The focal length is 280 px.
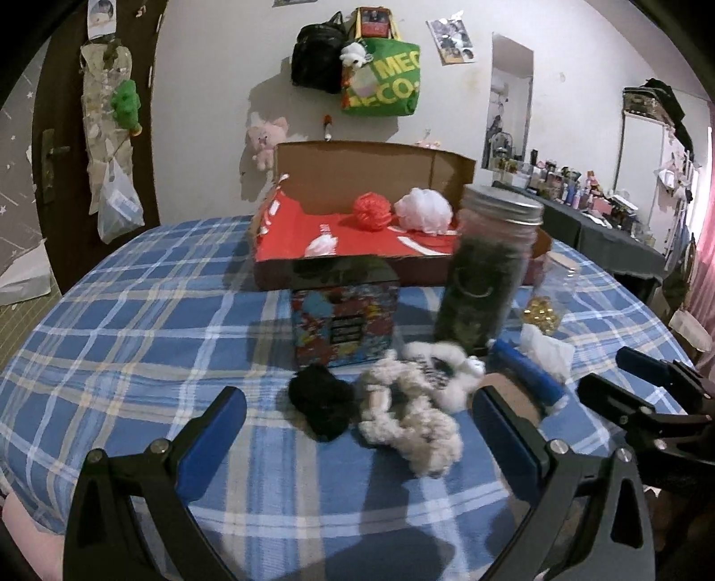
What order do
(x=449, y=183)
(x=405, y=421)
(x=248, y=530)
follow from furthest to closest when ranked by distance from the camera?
(x=449, y=183) → (x=405, y=421) → (x=248, y=530)

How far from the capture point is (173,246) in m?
0.359

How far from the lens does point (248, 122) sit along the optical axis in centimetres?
98.3

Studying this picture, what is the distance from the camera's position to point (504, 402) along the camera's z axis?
8.8cm

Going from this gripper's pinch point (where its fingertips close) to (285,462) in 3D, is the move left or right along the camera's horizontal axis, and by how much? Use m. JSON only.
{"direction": "left", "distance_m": 0.039}

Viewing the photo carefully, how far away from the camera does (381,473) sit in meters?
0.127

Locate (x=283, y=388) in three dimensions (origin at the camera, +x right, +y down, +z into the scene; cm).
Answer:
(-4.9, 5.1, 16.9)

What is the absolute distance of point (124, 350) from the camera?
0.571 feet

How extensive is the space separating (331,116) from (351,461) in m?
1.320

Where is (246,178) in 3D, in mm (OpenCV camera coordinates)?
(-546, -644, 1145)

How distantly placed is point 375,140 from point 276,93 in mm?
526

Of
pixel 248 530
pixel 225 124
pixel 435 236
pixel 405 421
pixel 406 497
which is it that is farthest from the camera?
pixel 225 124

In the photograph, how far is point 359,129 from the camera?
3.528 ft

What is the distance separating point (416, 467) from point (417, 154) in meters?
0.482

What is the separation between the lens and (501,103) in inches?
39.08

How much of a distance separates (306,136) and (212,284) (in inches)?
44.03

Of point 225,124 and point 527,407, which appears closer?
point 527,407

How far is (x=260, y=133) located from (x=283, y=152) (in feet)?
2.755

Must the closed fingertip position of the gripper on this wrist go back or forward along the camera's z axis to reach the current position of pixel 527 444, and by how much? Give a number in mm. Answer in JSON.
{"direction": "back", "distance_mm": 66}

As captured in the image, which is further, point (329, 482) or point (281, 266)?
point (281, 266)

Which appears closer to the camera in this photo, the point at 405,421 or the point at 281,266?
the point at 405,421

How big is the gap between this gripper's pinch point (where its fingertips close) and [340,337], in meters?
0.051

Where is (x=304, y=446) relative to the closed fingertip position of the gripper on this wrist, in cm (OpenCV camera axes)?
(-3.0, 4.1, 0.7)

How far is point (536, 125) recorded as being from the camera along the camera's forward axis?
1052 mm

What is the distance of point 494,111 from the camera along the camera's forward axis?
40.27 inches

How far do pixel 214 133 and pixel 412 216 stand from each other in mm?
1192

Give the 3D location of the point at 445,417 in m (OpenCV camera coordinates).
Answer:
(0.047, 0.057, 0.133)
